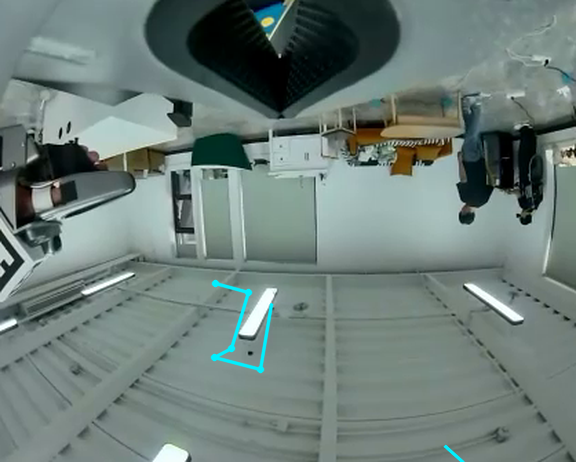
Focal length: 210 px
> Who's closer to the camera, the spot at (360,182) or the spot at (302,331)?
the spot at (302,331)
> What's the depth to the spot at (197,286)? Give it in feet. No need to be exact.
13 feet
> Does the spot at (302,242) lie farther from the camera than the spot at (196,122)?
yes
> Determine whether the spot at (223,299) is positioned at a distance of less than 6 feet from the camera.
no
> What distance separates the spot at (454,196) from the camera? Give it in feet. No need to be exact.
11 feet
